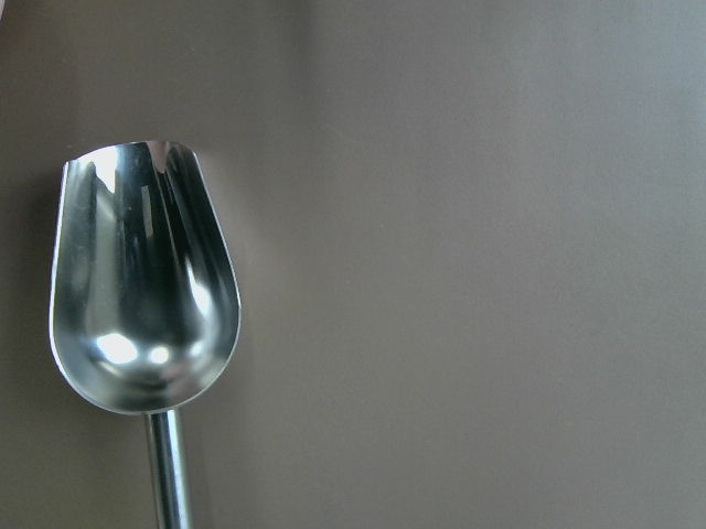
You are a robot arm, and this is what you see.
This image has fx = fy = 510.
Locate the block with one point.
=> No block in this image
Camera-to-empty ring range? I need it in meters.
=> Not in view
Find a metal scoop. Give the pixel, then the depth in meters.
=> (145, 277), 0.275 m
